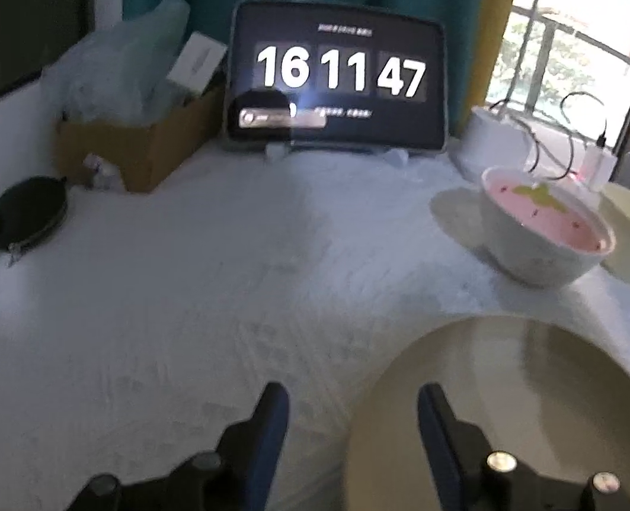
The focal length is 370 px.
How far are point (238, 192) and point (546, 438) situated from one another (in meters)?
0.295

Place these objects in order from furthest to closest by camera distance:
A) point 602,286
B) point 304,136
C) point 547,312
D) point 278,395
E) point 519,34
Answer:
point 519,34, point 304,136, point 602,286, point 547,312, point 278,395

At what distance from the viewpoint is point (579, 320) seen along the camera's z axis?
0.221 meters

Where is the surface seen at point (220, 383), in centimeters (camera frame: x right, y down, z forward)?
(-4.9, 6.3, 17.0)

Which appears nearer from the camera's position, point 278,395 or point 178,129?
point 278,395

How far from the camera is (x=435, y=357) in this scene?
0.557 feet

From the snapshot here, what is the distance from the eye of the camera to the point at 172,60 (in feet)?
0.918

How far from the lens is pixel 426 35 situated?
0.366 meters

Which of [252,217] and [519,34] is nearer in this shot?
[252,217]

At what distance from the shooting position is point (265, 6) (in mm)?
336

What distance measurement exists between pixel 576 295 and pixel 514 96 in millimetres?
1938

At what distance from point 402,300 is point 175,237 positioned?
0.170 m

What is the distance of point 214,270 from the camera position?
0.234 meters

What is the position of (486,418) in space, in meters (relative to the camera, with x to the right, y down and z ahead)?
(0.089, 0.083, 0.159)

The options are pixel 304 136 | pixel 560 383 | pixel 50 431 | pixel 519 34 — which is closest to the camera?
pixel 50 431

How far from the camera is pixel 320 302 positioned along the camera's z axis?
0.219 meters

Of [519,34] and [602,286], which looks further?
[519,34]

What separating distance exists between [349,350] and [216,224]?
0.147 meters

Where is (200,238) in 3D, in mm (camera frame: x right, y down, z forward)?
(-84, -14, 260)

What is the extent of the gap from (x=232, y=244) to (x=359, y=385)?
0.137 m

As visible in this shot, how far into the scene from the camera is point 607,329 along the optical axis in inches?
8.40

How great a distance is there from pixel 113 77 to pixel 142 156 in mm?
78

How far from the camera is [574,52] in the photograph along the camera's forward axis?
4.637ft
